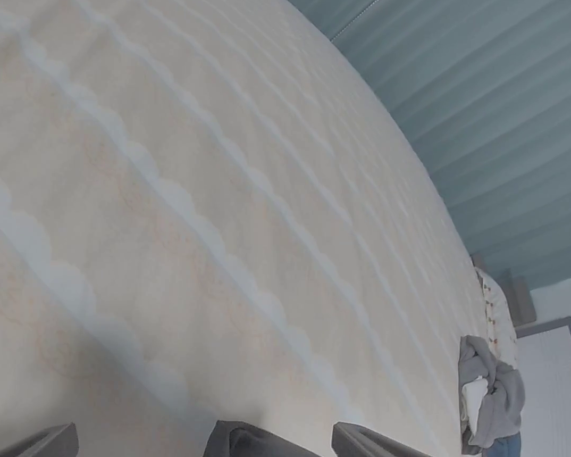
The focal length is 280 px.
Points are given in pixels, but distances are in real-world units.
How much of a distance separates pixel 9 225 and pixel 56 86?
0.314ft

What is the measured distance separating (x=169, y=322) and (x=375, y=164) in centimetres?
44.8

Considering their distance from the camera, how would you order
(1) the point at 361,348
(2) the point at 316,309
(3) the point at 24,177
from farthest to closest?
(1) the point at 361,348, (2) the point at 316,309, (3) the point at 24,177

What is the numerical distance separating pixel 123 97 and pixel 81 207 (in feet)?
0.293

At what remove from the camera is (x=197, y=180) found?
0.164m

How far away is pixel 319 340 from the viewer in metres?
0.183

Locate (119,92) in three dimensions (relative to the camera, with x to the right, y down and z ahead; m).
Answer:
(-0.097, -0.093, 0.152)

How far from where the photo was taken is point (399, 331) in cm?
29.2

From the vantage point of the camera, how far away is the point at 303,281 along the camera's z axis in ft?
0.640

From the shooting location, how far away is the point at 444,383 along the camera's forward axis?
372 mm

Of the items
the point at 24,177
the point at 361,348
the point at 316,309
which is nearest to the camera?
the point at 24,177

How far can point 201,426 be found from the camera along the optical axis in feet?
0.322

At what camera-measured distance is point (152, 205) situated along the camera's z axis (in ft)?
0.435

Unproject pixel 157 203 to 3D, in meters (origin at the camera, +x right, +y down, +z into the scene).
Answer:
(-0.065, -0.015, 0.135)

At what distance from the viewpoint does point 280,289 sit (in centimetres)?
17.5

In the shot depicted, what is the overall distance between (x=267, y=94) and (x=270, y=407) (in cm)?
29.0

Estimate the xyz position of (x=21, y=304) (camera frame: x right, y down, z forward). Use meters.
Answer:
(-0.095, 0.023, 0.067)

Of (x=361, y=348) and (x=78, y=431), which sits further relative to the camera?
(x=361, y=348)

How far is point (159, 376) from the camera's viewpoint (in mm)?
96

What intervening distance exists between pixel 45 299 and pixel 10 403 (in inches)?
1.65

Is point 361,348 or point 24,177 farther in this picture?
point 361,348

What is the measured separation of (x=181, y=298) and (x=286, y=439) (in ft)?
0.332

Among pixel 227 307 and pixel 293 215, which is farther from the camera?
pixel 293 215
